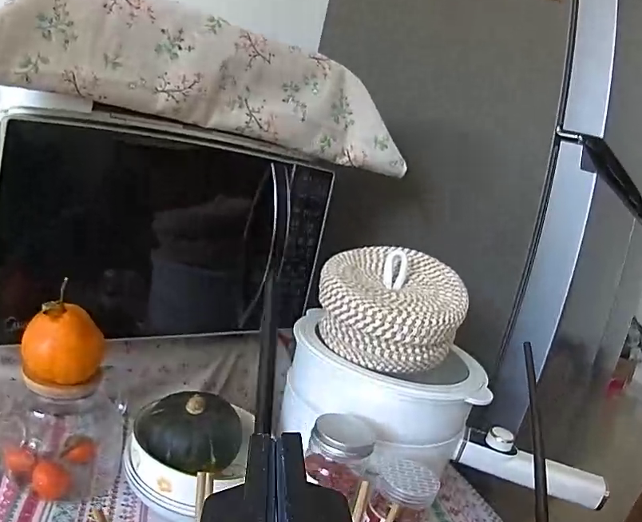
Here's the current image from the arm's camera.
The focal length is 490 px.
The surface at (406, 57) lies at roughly 831 millimeters from the camera.
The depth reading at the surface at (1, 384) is 458 millimeters.
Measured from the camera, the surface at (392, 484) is 395 millimeters away.
